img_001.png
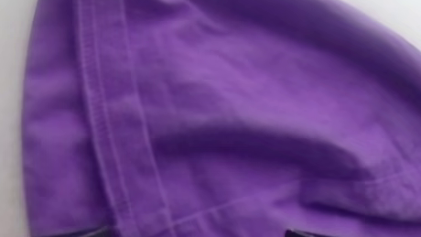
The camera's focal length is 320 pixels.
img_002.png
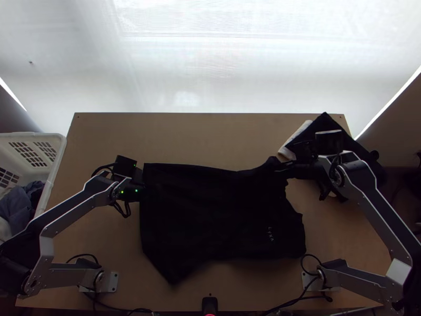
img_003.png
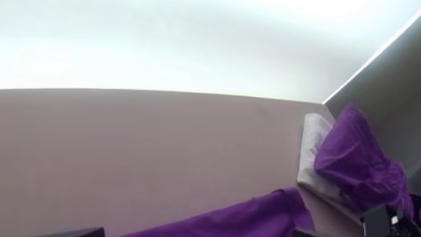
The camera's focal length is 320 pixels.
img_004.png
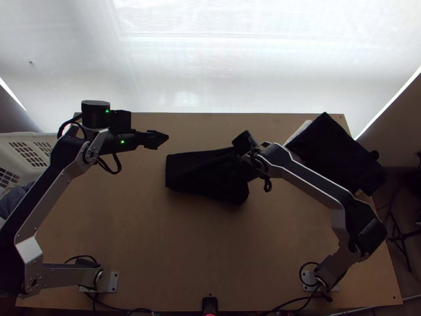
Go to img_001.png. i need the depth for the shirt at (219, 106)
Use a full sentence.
The shirt at (219, 106) sits 128 millimeters from the camera.

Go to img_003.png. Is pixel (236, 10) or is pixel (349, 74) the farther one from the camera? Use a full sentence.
Ranking pixel (236, 10) and pixel (349, 74) by depth, the farther comes out as pixel (349, 74).

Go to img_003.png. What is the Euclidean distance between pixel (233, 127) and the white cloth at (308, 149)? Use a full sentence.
The Euclidean distance from pixel (233, 127) to the white cloth at (308, 149) measures 173 millimeters.

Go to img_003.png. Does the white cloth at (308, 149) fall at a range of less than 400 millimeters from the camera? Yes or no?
No.

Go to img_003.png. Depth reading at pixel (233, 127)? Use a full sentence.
Measured from the camera, pixel (233, 127) is 579 millimeters away.

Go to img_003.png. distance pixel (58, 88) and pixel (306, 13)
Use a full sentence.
A straight line from pixel (58, 88) to pixel (306, 13) would be 583 millimeters long.

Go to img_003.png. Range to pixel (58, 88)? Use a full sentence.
Seen from the camera, pixel (58, 88) lies at a depth of 419 millimeters.

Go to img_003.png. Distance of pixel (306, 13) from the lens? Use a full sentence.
The range from the camera to pixel (306, 13) is 719 millimeters.

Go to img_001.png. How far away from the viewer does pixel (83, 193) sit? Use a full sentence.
Along the camera's viewing axis, pixel (83, 193) is 111 millimeters out.

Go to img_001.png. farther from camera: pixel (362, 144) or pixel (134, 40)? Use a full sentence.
Seen from the camera, of pixel (362, 144) and pixel (134, 40) the further one is pixel (362, 144).

